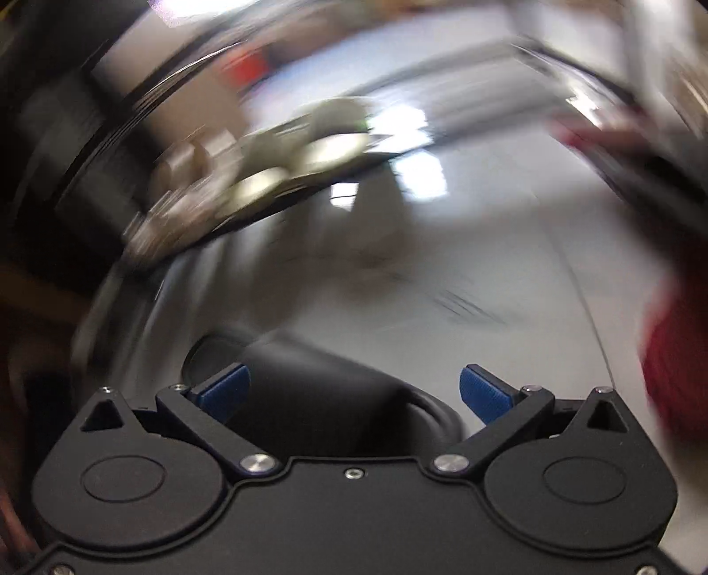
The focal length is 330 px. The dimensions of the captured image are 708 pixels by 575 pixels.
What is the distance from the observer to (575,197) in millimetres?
242

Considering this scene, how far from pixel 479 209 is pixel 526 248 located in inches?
2.63

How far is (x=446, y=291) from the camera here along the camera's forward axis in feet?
0.82

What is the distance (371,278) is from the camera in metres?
0.29

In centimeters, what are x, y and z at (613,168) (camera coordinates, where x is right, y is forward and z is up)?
(15.2, 14.1, 7.5)

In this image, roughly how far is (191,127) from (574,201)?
31.89 inches

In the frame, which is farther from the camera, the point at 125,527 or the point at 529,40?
the point at 529,40

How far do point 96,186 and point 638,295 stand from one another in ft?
2.50

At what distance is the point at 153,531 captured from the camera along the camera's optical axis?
0.03 m

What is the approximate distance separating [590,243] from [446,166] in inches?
7.51

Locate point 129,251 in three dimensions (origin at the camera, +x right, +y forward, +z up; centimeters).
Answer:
(-30.6, 36.6, 5.7)

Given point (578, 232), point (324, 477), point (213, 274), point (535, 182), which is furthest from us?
point (213, 274)

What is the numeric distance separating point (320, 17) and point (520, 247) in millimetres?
2599

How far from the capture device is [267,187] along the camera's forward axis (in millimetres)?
338

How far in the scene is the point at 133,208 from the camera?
556 millimetres

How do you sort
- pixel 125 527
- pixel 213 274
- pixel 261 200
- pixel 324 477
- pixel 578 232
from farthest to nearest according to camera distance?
pixel 213 274, pixel 261 200, pixel 578 232, pixel 324 477, pixel 125 527

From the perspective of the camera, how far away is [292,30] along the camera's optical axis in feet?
6.04

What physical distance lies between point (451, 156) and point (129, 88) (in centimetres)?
64.7

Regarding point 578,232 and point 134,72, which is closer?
point 578,232

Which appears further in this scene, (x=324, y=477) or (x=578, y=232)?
(x=578, y=232)

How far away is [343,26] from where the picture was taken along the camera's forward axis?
1.93 metres

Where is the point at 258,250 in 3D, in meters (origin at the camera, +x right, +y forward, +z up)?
(-0.127, 0.408, 0.056)

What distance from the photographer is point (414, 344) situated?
0.23 metres
